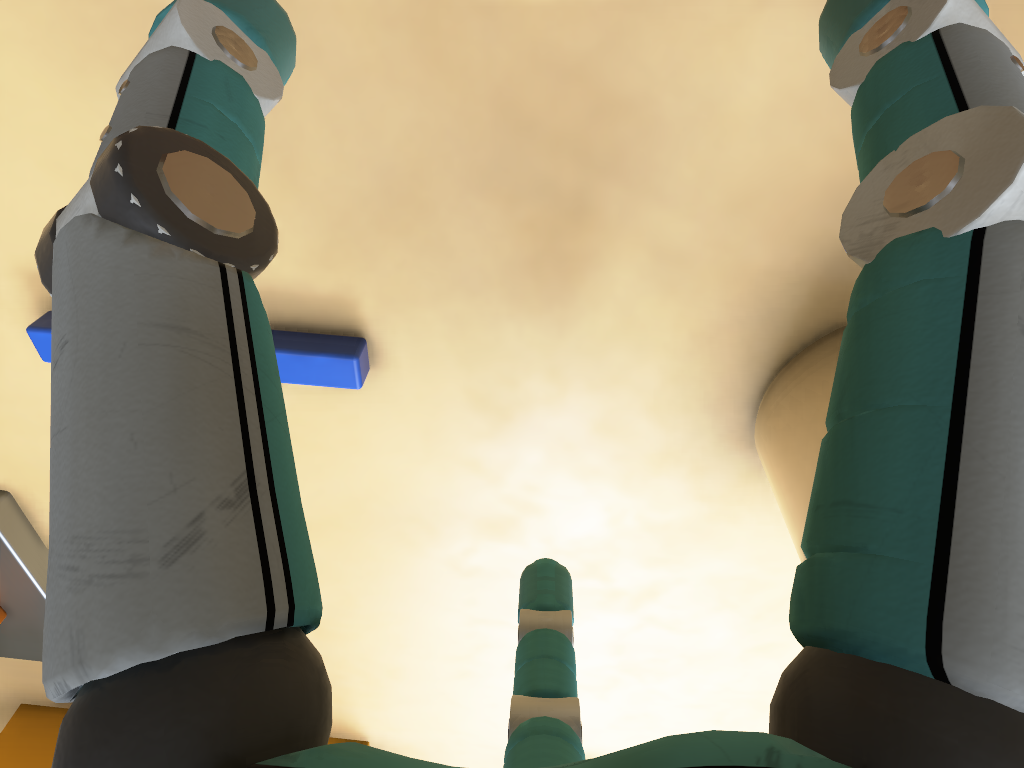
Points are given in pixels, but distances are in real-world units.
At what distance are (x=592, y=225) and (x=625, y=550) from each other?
173 millimetres

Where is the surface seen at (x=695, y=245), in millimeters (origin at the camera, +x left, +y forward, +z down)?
(-59, 182, -45)

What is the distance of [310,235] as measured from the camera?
188 mm

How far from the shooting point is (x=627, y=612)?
0.320 meters

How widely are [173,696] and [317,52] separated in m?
0.164

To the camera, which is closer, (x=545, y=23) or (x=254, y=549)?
(x=254, y=549)

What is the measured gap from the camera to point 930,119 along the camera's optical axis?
0.195 ft

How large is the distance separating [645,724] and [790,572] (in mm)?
201

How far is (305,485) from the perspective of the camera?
0.875 feet

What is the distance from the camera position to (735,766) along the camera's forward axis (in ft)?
0.108

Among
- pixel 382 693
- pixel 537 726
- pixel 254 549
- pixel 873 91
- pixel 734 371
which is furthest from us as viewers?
pixel 382 693

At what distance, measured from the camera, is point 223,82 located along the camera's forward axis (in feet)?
0.239

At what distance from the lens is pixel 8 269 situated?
202mm

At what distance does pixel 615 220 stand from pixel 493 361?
0.227 feet

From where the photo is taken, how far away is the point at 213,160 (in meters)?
0.063

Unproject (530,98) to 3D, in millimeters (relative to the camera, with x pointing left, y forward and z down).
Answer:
(-5, 158, -80)

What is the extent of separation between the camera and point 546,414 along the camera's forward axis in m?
0.231

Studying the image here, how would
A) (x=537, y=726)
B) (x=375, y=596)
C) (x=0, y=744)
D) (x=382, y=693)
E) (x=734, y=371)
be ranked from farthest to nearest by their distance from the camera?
(x=0, y=744), (x=382, y=693), (x=375, y=596), (x=734, y=371), (x=537, y=726)

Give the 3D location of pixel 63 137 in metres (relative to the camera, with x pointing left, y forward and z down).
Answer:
(0.137, 0.172, -0.075)

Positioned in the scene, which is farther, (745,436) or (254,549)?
(745,436)

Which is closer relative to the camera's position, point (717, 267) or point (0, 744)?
point (717, 267)

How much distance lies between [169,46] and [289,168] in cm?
10.7

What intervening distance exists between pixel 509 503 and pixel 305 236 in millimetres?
148
